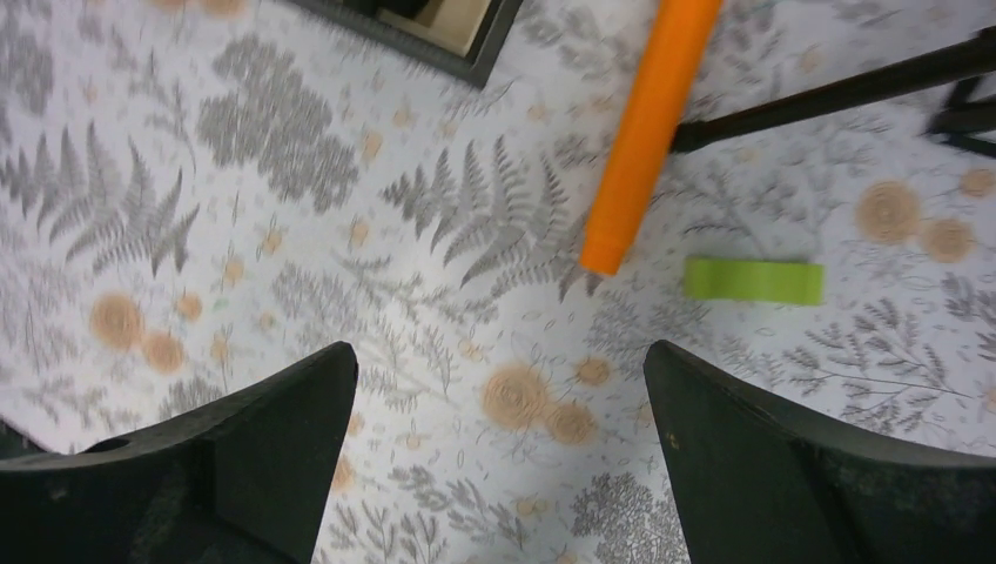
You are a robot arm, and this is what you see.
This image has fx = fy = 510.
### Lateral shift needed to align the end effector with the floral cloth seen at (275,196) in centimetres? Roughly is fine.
15 cm to the left

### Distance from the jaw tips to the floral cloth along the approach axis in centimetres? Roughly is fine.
19 cm

